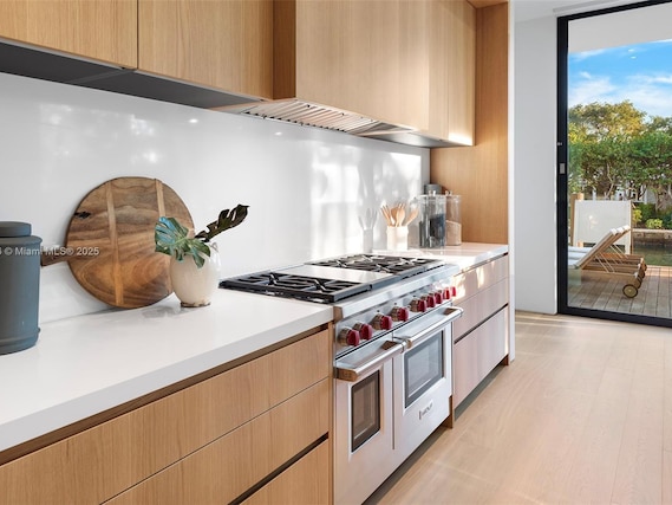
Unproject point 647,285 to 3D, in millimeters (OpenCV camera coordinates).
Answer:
(2689, 285, 4619)

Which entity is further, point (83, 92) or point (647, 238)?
point (647, 238)

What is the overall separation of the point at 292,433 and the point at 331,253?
1.31 meters

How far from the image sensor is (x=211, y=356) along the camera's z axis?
1.15 metres

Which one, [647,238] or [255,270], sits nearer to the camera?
[255,270]

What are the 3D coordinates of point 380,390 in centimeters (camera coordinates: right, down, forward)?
(16, 48, 185)

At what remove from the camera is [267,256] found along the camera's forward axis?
7.31 feet

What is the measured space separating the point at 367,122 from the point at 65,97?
4.18 ft

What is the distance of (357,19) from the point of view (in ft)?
6.72

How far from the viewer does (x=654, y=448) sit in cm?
241

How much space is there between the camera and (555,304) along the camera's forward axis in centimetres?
488

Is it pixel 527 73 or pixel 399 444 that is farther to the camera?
pixel 527 73

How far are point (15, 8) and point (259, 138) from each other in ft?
3.76

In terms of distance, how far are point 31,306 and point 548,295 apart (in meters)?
4.56

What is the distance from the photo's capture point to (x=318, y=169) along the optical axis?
251 cm

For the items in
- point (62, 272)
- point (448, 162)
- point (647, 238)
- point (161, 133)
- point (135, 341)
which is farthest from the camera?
point (647, 238)

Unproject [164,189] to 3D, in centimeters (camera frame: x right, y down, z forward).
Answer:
(-56, -21, 173)

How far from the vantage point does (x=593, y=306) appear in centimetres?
483

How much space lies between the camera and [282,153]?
2.28 m

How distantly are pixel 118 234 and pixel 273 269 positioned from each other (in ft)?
2.57

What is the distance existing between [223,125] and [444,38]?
159 cm

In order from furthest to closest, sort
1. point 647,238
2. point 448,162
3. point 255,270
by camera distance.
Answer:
point 647,238
point 448,162
point 255,270

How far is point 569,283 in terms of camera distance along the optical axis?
16.1 ft
